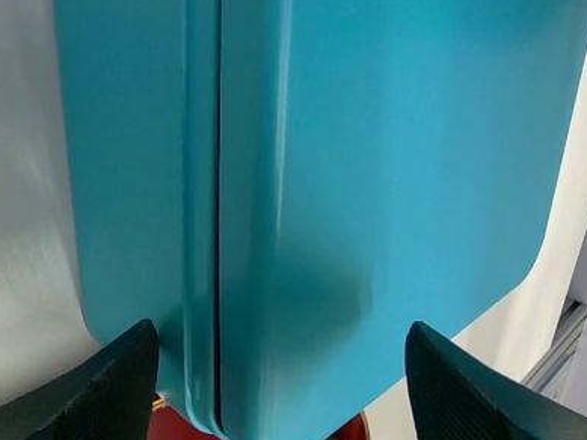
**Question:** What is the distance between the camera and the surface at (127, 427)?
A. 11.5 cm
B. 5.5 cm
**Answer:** A. 11.5 cm

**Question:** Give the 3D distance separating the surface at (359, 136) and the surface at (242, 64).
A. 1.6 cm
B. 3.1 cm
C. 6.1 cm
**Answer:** B. 3.1 cm

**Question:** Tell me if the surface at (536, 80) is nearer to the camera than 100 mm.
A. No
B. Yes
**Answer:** A. No

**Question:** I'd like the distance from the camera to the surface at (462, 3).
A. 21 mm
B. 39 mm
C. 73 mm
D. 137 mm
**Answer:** D. 137 mm

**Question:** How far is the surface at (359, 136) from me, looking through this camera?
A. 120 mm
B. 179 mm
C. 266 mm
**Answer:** A. 120 mm

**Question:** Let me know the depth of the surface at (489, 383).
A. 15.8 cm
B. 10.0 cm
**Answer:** B. 10.0 cm

